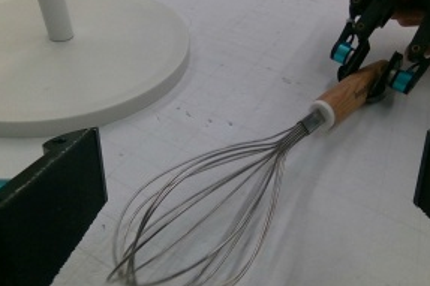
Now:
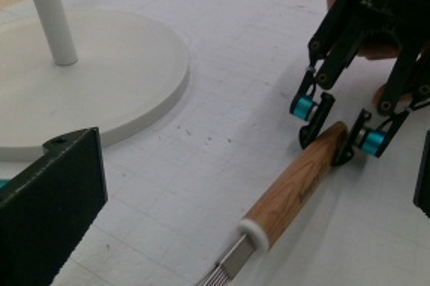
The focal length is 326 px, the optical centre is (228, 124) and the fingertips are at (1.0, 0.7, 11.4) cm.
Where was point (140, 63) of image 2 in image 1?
[138, 42]
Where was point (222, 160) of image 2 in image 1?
[223, 143]
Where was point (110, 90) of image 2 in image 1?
[107, 68]
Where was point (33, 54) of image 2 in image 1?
[26, 29]
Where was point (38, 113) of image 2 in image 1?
[31, 88]
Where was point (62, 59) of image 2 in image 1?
[57, 34]
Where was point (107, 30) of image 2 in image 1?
[104, 8]
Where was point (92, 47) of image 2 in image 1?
[89, 24]
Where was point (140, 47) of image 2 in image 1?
[138, 26]
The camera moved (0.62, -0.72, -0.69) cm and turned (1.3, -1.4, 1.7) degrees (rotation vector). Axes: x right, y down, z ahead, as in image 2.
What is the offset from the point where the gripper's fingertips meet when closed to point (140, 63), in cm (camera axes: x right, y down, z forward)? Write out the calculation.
Match in image 1: (138, 42)
Lens distortion: small
With the camera's turn undone = (138, 42) rotated by (-1.3, 1.4, -1.7) degrees = (145, 53)
Parallax in y = 53 - 63 = -10 px
Pixels from centre = 53 - 124 = -71 px
Depth = (focal length × move down - pixels from centre × move ahead) / parallax = (326 × (-0.72) - (-71) × (-0.69)) / (-10) = (-234.72 - 48.99) / (-10) = -283.71 / (-10) = 28.4 cm
Right of the camera = (x - centre x) × depth / focal length = (140 - 228) × 28.4 / 326 = -7.7 cm
Down from the camera = (y - centre y) × depth / focal length = (63 - 124) × 28.4 / 326 = -5.3 cm
Offset = (right, down, depth) - fingertips = (-7.7, -5.3, 28.4) - (1.0, 0.7, 11.4) = (-8.7, -6.0, 17.0) cm
If I closed now, would that point be between the fingertips? no
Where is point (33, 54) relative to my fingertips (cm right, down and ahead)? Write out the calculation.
Match in image 1: (26, 29)
Lens distortion: small
With the camera's turn undone = (26, 29) rotated by (-1.3, 1.4, -1.7) degrees = (35, 44)
Parallax in y = 44 - 54 = -10 px
Pixels from centre = 44 - 124 = -80 px
Depth = (focal length × move down - pixels from centre × move ahead) / parallax = (326 × (-0.72) - (-80) × (-0.69)) / (-10) = (-234.72 - 55.2) / (-10) = -289.92 / (-10) = 29.0 cm
Right of the camera = (x - centre x) × depth / focal length = (33 - 228) × 29.0 / 326 = -17.3 cm
Down from the camera = (y - centre y) × depth / focal length = (54 - 124) × 29.0 / 326 = -6.2 cm
Offset = (right, down, depth) - fingertips = (-17.3, -6.2, 29.0) - (1.0, 0.7, 11.4) = (-18.3, -6.9, 17.6) cm
If I closed now, would that point be between the fingertips? no
